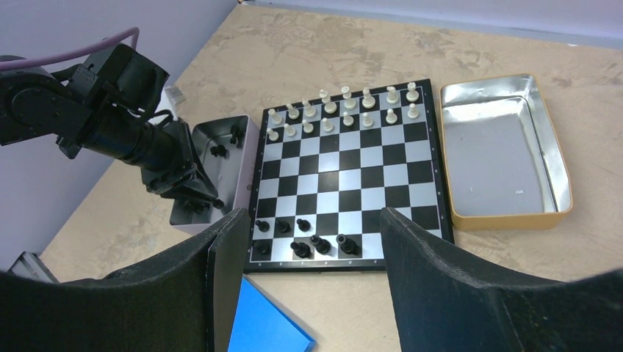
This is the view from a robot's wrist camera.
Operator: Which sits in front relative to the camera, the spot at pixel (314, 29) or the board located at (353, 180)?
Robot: The board located at (353, 180).
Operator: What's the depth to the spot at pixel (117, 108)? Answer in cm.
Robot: 35.4cm.
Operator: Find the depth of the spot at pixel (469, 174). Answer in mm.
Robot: 412mm.
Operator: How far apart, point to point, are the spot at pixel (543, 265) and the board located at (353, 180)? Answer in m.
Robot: 0.242m.
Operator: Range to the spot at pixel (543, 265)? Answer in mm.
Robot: 346mm.
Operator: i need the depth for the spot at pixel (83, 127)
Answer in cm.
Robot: 32.3cm.
